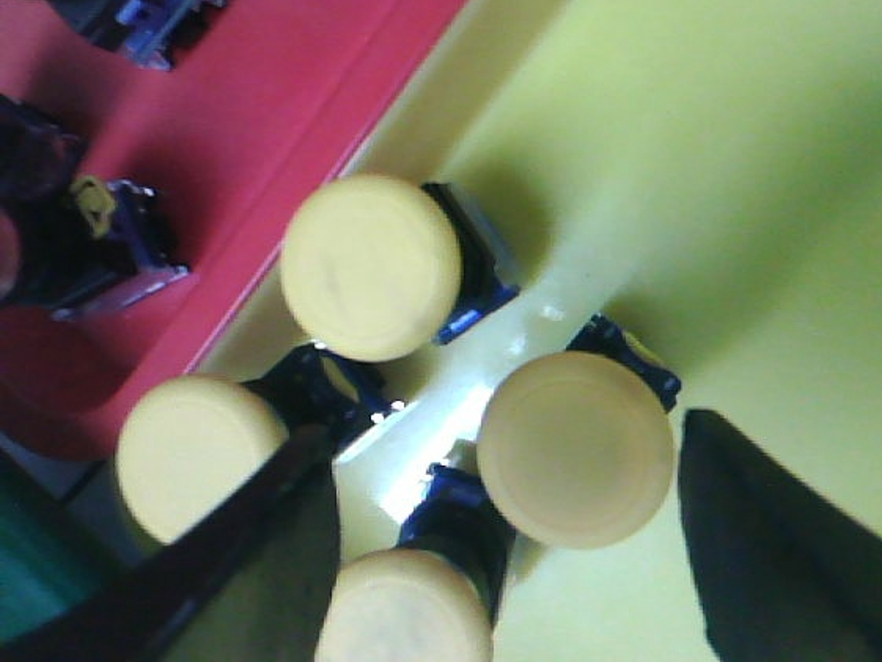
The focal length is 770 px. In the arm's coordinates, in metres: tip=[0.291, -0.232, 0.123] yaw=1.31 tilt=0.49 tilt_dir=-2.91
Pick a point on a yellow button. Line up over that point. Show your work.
Yellow button: pixel (574, 448)
Going straight down, the gripper lands at: (549, 445)
Offset right in the image ≈ 0.005 m
Offset up in the image ≈ -0.001 m
Image right, in the arm's axes = (cos(yaw), sin(yaw)) = (cos(1.31), sin(1.31)) = (0.258, 0.966)
Image up, in the arm's axes = (-sin(yaw), cos(yaw)) = (-0.966, 0.258)
Move = offset right × image right + offset up × image up = 0.005 × (0.258, 0.966) + (-0.001) × (-0.966, 0.258) = (0.002, 0.005) m
Target = tip + move = (0.291, -0.232) + (0.002, 0.005) = (0.293, -0.227) m
Length of the move = √(0.002² + 0.005²) = 0.005 m
Lined up before moving (within 0.02 m)? 0.005 < 0.02, so yes
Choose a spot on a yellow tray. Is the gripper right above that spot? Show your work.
Yellow tray: pixel (725, 123)
Going straight down, the gripper lands at: (549, 445)
Offset right in the image ≈ 0.038 m
Offset up in the image ≈ 0.075 m
Image right, in the arm's axes = (cos(yaw), sin(yaw)) = (cos(1.31), sin(1.31)) = (0.258, 0.966)
Image up, in the arm's axes = (-sin(yaw), cos(yaw)) = (-0.966, 0.258)
Move = offset right × image right + offset up × image up = 0.038 × (0.258, 0.966) + 0.075 × (-0.966, 0.258) = (-0.063, 0.056) m
Target = tip + move = (0.291, -0.232) + (-0.063, 0.056) = (0.228, -0.176) m
Length of the move = √((-0.063)² + 0.056²) = 0.084 m
Lined up (within 0.02 m)? 0.084 ≥ 0.02, so no
